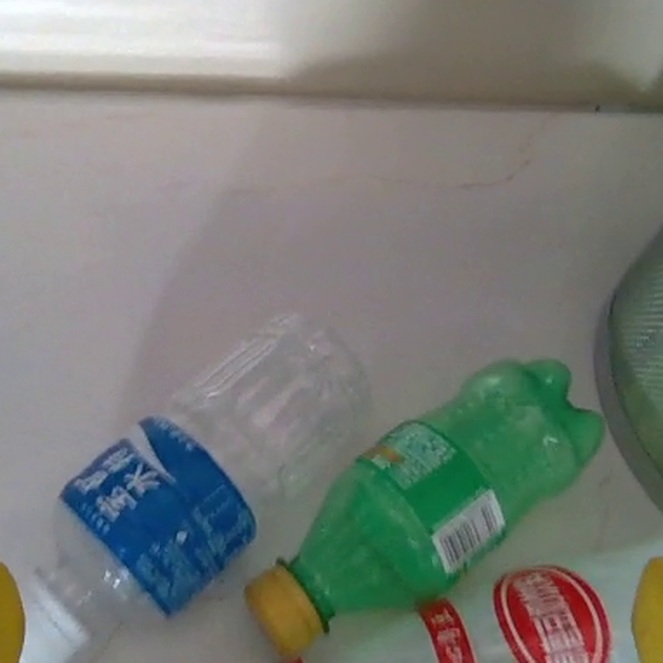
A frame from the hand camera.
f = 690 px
Q1. Rejecting the object shown lower in the frame, which of the green bottle near (436, 492) or the white bottle near (507, 648) would be chosen?
A1. the green bottle

Q2. Swinging the camera to the right, is the white bottle near (507, 648) lost from view earlier or later than the middle of the current shot?
A2. later

